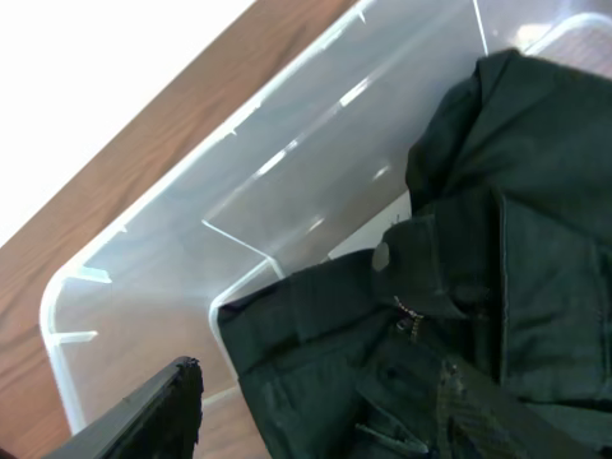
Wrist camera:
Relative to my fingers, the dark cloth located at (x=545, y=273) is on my right.
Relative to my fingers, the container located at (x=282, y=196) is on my left.
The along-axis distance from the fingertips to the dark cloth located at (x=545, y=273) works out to 78 mm.
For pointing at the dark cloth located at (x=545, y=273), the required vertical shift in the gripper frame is down.
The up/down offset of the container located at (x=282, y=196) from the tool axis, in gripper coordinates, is 26 mm down.
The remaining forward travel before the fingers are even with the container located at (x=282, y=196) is 178 mm.
